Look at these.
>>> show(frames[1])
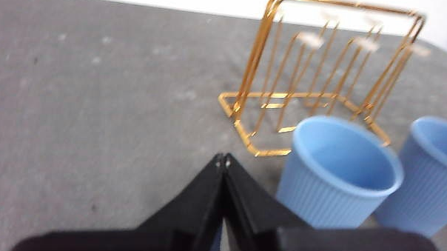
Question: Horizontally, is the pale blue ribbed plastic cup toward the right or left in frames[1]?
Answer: right

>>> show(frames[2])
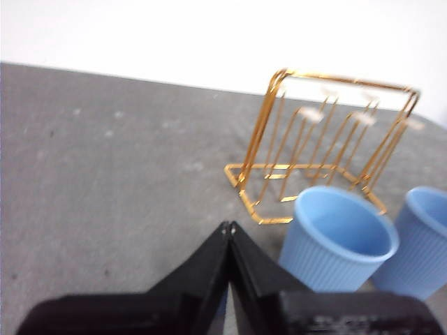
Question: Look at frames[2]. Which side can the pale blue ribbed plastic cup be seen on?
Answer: right

